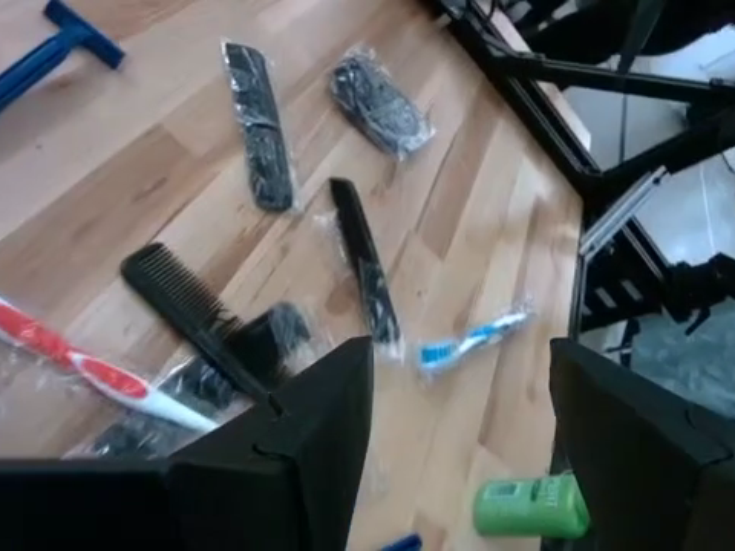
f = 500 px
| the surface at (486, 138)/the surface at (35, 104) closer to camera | surface at (35, 104) |
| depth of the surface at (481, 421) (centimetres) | 38.8 |
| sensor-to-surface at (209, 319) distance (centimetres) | 27.6 |
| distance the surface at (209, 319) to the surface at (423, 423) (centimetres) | 16.7 |
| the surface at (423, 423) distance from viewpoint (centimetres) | 35.1 |
